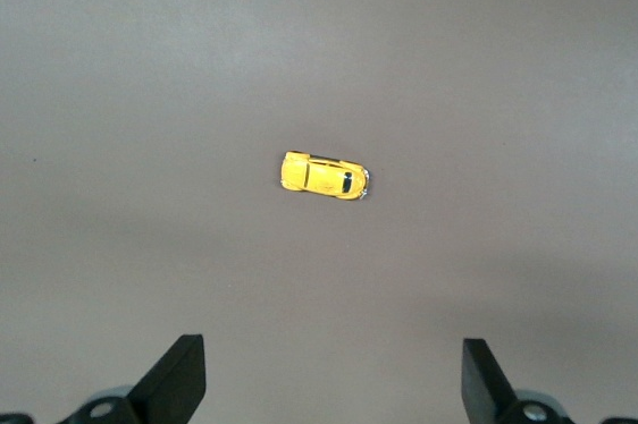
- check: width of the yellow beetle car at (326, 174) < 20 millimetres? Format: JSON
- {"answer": false}
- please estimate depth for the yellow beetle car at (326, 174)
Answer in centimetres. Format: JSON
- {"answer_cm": 52.9}
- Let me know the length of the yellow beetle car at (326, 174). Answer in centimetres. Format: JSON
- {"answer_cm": 10.9}
